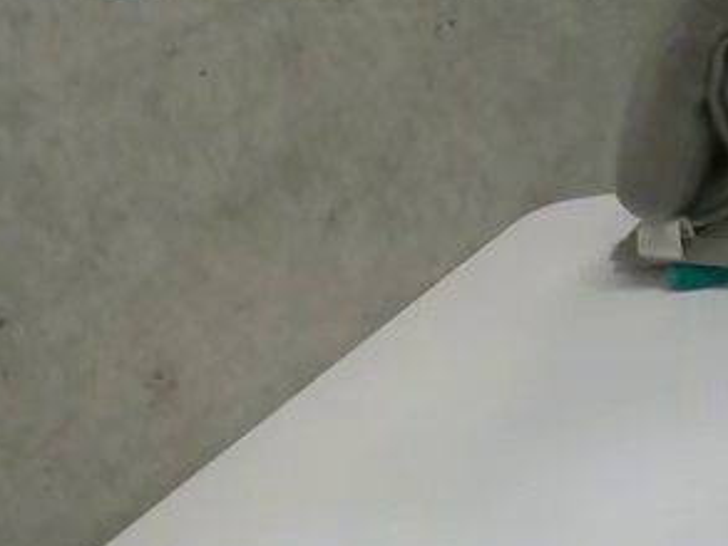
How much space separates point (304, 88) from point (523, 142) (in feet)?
0.908

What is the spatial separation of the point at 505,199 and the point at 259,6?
32.4cm

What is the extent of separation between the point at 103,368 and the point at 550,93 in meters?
0.564

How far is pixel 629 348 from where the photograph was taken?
60.5 cm

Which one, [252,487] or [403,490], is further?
[252,487]

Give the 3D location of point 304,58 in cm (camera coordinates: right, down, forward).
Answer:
(-5.0, -18.6, 84.3)

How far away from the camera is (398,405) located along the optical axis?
0.694m

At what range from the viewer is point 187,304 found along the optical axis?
0.764 m

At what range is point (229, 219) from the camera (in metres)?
0.791

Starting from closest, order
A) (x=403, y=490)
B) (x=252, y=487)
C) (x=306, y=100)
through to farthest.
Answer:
(x=403, y=490), (x=252, y=487), (x=306, y=100)

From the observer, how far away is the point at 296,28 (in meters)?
0.839

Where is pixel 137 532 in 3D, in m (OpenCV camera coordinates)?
(-0.150, 0.174, 0.703)

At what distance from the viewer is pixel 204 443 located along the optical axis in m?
0.768

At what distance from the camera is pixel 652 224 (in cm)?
63.7

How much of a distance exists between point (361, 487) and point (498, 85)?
0.523 metres

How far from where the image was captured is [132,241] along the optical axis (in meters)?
0.740

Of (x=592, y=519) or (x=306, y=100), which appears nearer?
(x=592, y=519)

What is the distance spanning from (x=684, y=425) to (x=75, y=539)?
0.425 m

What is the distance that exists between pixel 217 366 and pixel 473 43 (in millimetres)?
422

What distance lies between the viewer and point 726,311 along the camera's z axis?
58.8cm

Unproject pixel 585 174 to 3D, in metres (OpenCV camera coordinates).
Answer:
(0.248, -0.110, 1.071)

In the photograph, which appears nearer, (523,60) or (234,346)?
(234,346)

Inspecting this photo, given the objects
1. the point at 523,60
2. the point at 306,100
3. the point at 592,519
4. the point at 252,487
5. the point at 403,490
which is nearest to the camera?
the point at 592,519
